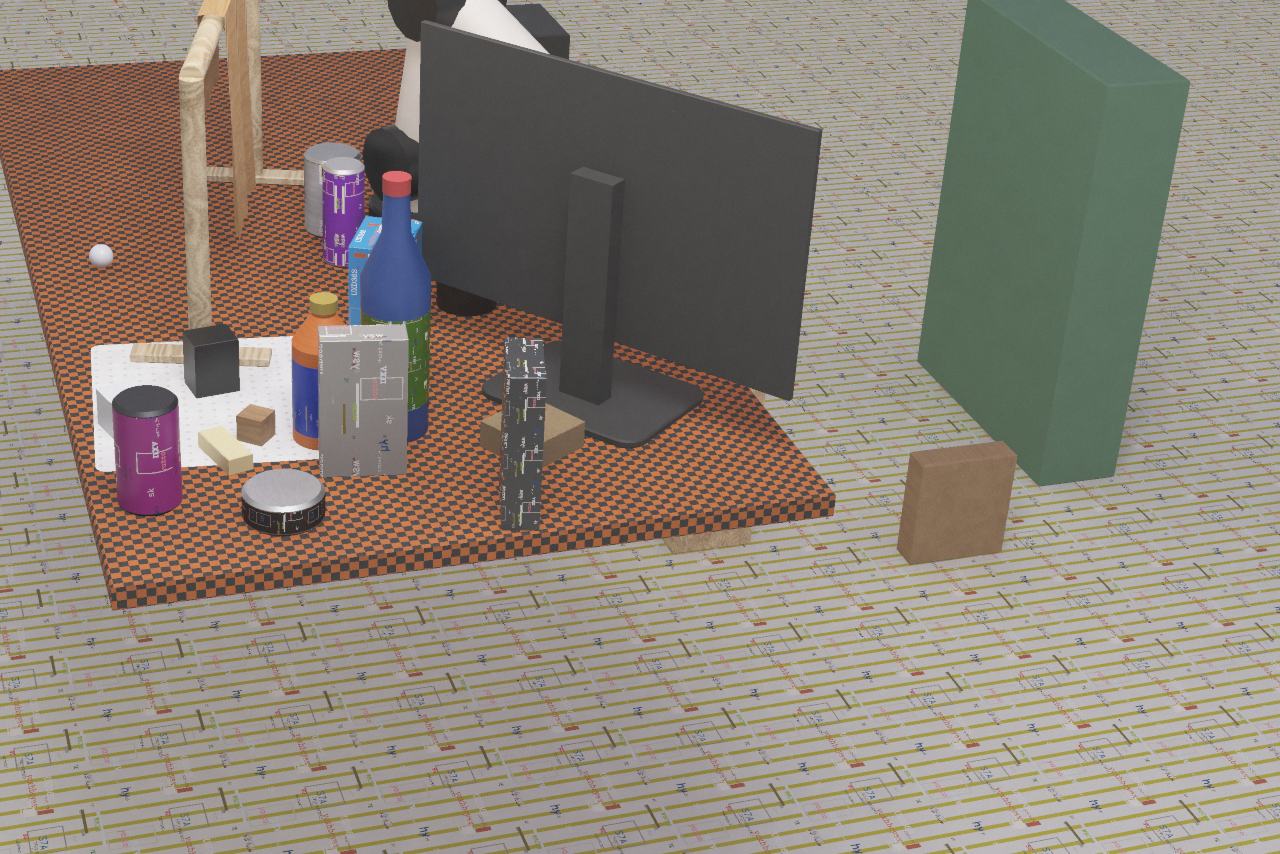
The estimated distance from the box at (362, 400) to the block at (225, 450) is 0.16m.
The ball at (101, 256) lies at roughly 2.74m from the camera.
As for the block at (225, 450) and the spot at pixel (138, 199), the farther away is the spot at pixel (138, 199).
